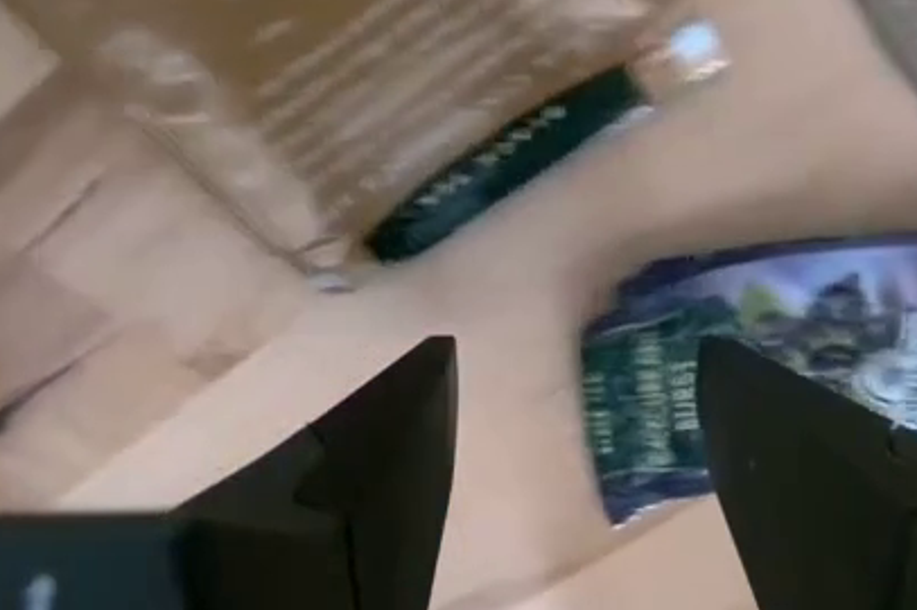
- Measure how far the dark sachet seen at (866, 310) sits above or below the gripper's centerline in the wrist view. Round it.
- Estimate: 1 centimetre up.
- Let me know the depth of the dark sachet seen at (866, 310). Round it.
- Close to 11 centimetres.
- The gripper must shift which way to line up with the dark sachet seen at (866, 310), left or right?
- right
